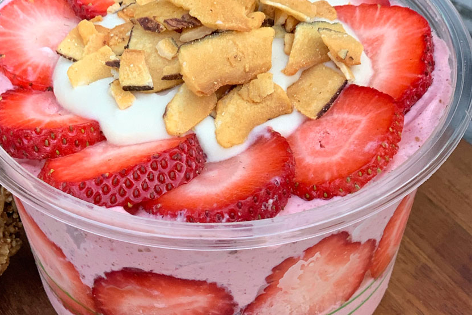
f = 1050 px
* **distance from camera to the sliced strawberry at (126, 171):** 23.0cm
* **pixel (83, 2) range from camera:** 27.5cm
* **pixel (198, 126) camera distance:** 24.2cm
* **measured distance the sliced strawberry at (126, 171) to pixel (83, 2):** 6.4cm
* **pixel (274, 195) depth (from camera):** 22.9cm
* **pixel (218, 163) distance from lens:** 24.1cm
